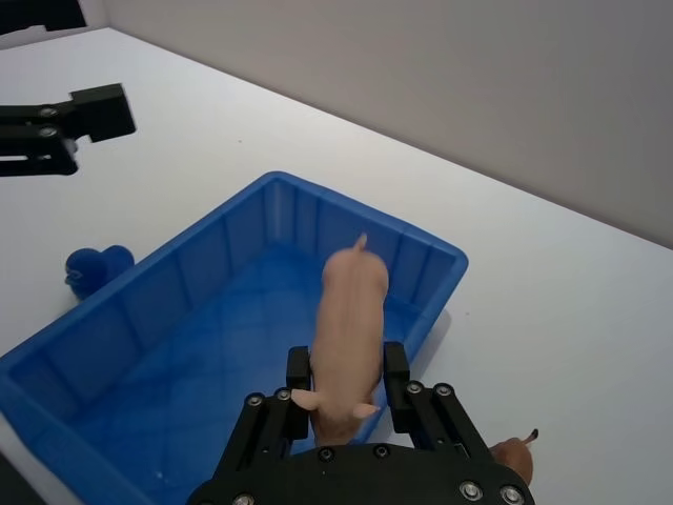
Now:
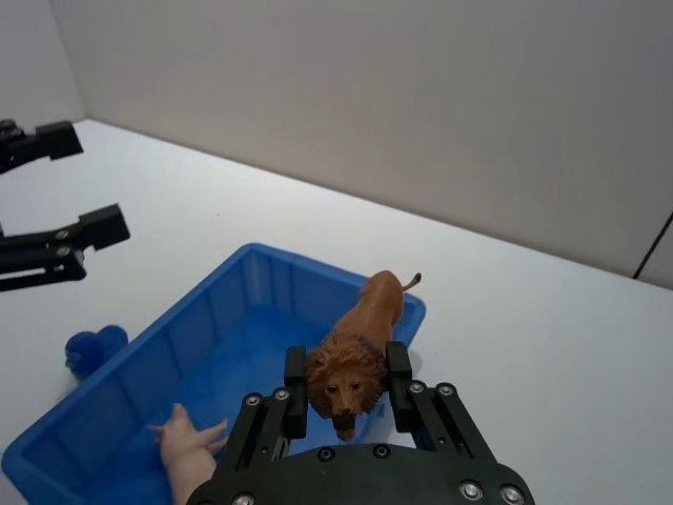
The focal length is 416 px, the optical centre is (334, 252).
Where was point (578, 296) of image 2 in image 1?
[630, 268]
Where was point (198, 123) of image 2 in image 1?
[225, 39]
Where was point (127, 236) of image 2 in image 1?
[133, 129]
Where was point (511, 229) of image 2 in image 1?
[561, 189]
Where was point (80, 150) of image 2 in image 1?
[82, 23]
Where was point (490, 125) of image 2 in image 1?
[560, 64]
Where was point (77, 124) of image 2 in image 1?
[97, 30]
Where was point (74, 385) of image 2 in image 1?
[73, 304]
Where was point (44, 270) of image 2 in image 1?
[26, 158]
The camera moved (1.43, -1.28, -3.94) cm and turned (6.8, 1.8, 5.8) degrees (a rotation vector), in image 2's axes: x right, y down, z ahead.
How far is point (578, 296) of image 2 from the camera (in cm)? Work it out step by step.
In image 1: (630, 268)
Lens distortion: small
Corrected for the turn = (630, 268) rotated by (-6.8, -1.8, -5.8) degrees = (615, 288)
Disparity in x = 615 - 578 = 37 px
Pixels from centre = 615 - 334 = 281 px
Depth = (focal length * move right - pixels from centre * move ahead) / disparity = (416 * 1.43 - 281 * (-3.94)) / 37 = (594.88 - (-1107.14)) / 37 = 1702.02 / 37 = 46.0 cm
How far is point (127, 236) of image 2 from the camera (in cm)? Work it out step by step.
In image 1: (133, 129)
Lens distortion: small
Corrected for the turn = (133, 129) rotated by (-6.8, -1.8, -5.8) degrees = (113, 201)
Disparity in y = 201 - 236 = -35 px
Pixels from centre = 201 - 252 = -51 px
Depth = (focal length * move down - pixels from centre * move ahead) / disparity = (416 * (-1.28) - (-51) * (-3.94)) / (-35) = (-532.48 - 200.94) / (-35) = -733.42 / (-35) = 21.0 cm
